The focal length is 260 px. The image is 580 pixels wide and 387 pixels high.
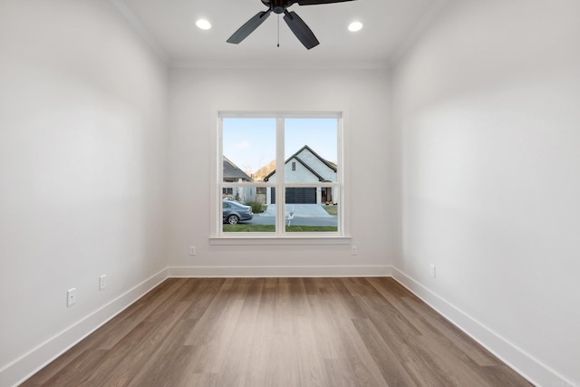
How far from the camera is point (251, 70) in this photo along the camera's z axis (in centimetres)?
356

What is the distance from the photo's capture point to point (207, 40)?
3.06 m

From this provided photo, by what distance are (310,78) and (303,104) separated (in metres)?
0.37

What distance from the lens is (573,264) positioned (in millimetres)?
1365

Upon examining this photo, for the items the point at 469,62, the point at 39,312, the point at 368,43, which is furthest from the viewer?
the point at 368,43

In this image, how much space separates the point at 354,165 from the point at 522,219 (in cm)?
210

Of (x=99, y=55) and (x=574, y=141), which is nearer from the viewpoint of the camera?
(x=574, y=141)

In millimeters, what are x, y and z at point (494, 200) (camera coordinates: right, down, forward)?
(1454, 52, 1857)

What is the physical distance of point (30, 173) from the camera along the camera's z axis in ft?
5.28

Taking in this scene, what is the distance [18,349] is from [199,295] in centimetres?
147

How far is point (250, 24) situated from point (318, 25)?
98 centimetres

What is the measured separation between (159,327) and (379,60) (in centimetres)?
395

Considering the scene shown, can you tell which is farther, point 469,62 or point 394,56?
point 394,56

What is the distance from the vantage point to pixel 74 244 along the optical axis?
196 centimetres

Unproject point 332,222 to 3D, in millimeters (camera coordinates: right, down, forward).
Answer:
(603, 415, 3738)

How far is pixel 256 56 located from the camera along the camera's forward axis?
3391mm

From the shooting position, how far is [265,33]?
291 centimetres

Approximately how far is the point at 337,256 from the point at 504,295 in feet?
6.45

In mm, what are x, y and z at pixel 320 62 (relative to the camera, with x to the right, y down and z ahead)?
(410, -1774, 3523)

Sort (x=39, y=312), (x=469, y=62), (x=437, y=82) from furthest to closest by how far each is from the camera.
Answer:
(x=437, y=82), (x=469, y=62), (x=39, y=312)

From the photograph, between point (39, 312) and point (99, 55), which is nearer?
point (39, 312)

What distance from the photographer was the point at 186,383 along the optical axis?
1.52 metres

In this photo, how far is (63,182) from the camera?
1849 mm
